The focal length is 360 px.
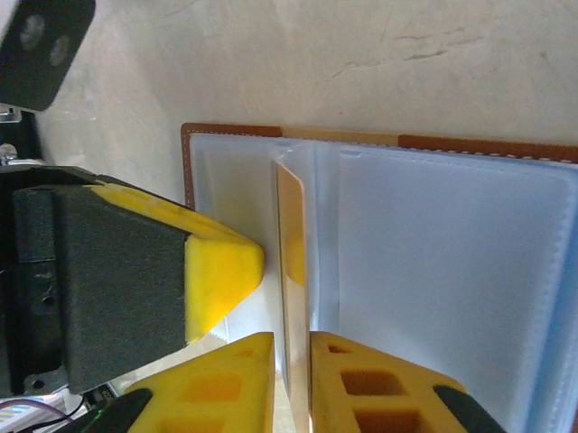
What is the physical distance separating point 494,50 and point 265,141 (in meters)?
0.074

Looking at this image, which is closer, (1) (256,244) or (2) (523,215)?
(2) (523,215)

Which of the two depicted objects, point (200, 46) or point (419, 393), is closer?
point (419, 393)

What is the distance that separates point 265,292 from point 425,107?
87 mm

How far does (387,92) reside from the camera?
0.305 ft

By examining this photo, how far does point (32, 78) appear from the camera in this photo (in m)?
0.110

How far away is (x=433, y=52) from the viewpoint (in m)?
0.083

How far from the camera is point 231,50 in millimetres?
130

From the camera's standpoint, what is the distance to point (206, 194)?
162 millimetres

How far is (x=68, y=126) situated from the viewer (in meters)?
0.279

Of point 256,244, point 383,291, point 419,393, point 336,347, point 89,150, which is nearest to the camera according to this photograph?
point 419,393

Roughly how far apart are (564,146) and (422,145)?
2.9 centimetres

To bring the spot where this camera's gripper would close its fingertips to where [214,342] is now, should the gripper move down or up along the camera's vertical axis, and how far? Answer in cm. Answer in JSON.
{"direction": "down", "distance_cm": 3.3}

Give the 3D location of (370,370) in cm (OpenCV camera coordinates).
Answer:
(1.7, 3.1, 7.1)

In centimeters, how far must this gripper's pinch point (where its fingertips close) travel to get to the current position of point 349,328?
2.9

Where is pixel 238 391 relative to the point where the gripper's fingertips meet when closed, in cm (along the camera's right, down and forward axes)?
(-1.0, -0.2, -2.6)

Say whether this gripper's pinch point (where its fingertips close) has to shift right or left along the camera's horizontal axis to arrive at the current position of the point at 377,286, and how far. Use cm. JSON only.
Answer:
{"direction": "right", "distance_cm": 2.6}

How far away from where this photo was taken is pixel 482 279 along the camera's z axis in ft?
0.274

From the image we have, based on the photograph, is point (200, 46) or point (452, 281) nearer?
point (452, 281)

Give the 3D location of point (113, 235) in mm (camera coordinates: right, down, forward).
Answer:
(-47, 5, 97)

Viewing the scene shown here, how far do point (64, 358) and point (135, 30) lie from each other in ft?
0.499

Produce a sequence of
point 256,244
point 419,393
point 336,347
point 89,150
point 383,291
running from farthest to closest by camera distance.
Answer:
point 89,150 → point 256,244 → point 383,291 → point 336,347 → point 419,393

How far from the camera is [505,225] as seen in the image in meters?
0.078

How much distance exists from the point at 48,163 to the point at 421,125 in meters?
0.364

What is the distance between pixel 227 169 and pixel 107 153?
0.132 metres

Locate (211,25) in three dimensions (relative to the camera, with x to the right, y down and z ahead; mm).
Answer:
(-28, -73, 134)

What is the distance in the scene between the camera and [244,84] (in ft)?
0.426
